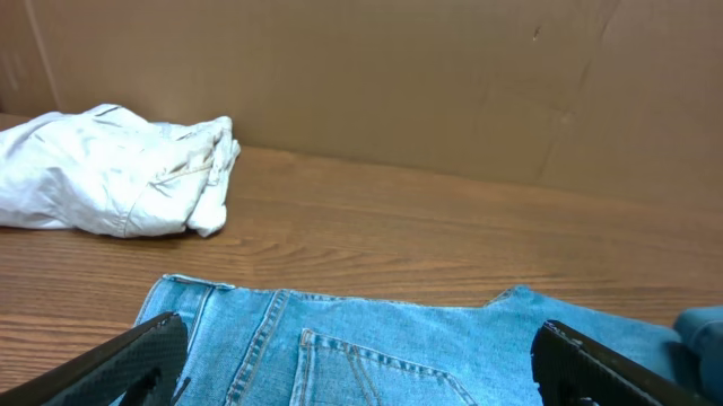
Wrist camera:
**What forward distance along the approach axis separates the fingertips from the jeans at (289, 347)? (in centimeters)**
~12.4 cm.

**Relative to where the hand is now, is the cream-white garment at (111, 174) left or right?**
Left.

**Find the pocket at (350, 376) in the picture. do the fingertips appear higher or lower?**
Higher.

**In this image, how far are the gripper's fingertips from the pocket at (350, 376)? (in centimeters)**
~18.4 cm.

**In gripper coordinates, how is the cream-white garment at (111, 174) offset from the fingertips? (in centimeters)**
25.1 cm to the left, 6.0 cm down and 26.6 cm forward.

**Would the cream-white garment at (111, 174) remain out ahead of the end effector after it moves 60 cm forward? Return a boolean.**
False

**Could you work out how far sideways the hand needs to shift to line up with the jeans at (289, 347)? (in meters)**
0.054 m to the left.

